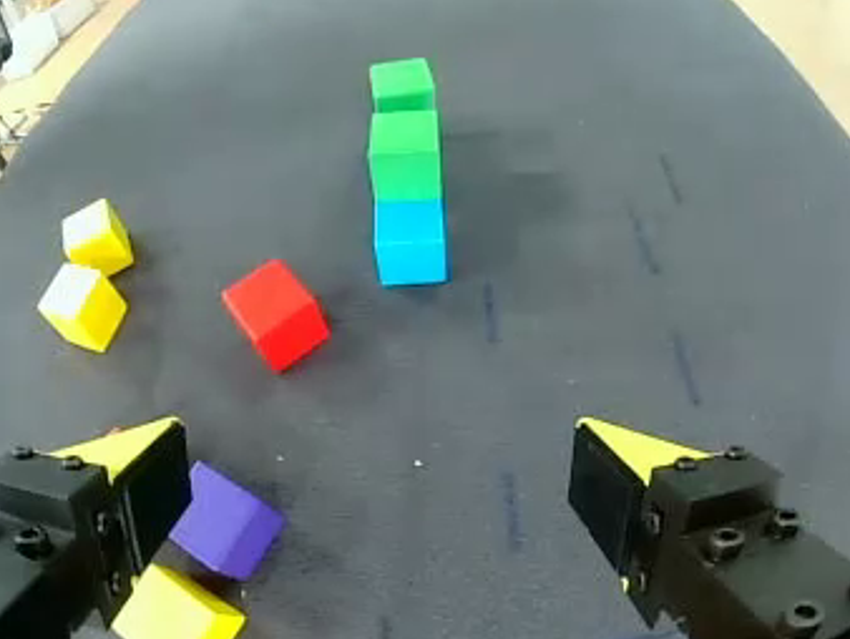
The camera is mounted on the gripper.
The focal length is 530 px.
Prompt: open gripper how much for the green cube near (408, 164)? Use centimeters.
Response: Around 2.9 centimeters, I'd say.

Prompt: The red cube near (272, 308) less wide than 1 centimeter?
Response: No

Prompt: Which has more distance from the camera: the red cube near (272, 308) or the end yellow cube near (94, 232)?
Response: The end yellow cube.

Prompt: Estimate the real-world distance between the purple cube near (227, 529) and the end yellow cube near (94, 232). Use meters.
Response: roughly 0.177 meters

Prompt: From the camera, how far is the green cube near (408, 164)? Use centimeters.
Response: Around 22.2 centimeters.

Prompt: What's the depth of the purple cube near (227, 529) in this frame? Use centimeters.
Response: The camera is 15.0 centimeters from the purple cube near (227, 529).

